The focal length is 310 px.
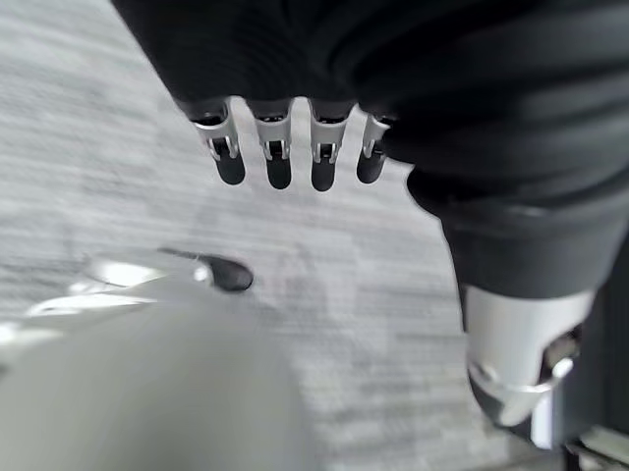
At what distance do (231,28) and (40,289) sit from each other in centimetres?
64.6

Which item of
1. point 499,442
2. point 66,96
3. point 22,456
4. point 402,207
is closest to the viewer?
point 22,456

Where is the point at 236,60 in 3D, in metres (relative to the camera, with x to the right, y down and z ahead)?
(-0.019, -0.043, 0.068)

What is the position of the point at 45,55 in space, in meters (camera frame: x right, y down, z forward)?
(-0.474, -0.344, 0.527)

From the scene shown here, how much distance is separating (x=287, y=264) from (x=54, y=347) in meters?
0.535

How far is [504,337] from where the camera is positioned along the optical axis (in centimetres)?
7.6

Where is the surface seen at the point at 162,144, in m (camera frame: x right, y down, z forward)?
(-0.302, -0.209, 0.593)

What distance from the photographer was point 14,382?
13.5cm

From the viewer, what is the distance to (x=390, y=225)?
79.5 centimetres

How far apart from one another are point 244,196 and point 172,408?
0.538 m

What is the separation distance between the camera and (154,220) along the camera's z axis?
1.912ft

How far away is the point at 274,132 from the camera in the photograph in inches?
5.58

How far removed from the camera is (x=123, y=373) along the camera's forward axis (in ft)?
0.508

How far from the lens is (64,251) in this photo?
1.733 ft

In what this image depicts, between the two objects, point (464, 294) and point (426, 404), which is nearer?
point (464, 294)

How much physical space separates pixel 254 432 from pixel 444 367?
82.3 cm

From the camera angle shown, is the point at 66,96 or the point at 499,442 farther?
the point at 499,442

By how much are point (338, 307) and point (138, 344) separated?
585 mm

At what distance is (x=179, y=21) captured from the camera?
59 millimetres

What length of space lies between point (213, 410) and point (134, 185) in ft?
1.780

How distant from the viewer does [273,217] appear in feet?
2.203

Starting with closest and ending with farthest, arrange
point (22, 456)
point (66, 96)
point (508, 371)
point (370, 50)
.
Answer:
point (370, 50)
point (508, 371)
point (22, 456)
point (66, 96)

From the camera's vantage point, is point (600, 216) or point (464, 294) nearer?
point (600, 216)
